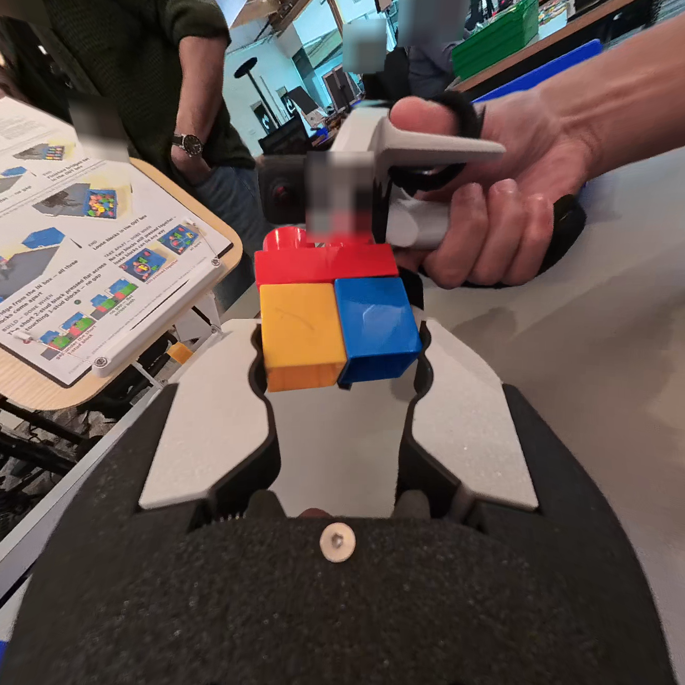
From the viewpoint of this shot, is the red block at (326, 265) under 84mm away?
No.

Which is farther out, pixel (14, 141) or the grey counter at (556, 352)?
Pixel (14, 141).

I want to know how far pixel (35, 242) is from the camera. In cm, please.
Roughly 35.6cm.

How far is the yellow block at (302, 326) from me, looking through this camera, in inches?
Roughly 4.5in.

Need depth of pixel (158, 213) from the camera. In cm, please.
Roughly 42.7cm.

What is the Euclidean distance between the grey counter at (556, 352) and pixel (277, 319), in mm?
Roughly 207mm.

